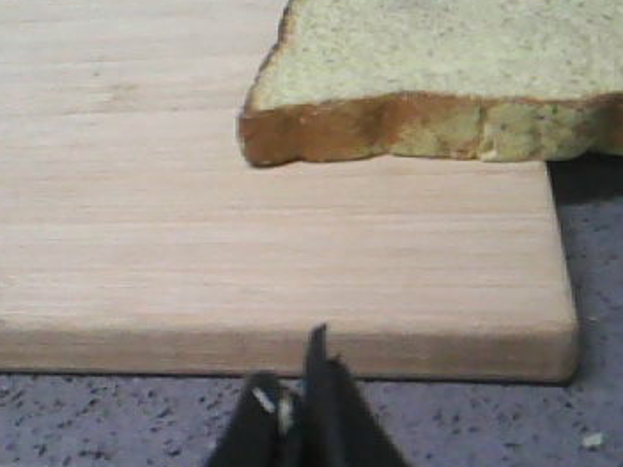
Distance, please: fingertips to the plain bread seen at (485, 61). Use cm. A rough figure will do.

17 cm

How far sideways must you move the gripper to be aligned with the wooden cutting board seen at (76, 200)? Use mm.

62 mm to the left

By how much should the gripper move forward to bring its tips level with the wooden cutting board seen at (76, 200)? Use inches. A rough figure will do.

5 in

